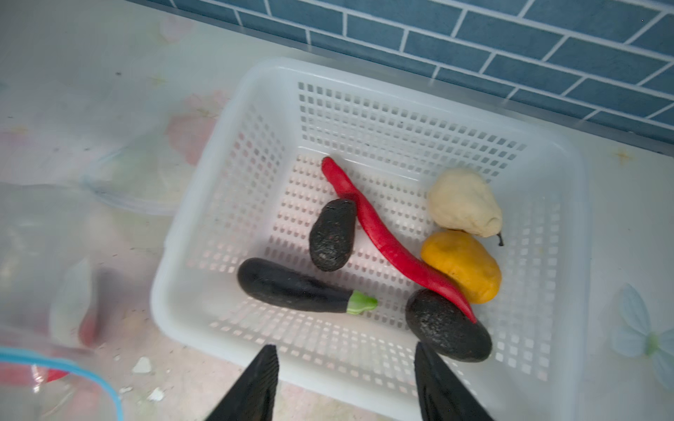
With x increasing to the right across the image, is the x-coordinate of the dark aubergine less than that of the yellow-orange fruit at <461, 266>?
yes
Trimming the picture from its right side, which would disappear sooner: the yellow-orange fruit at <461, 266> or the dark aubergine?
the yellow-orange fruit
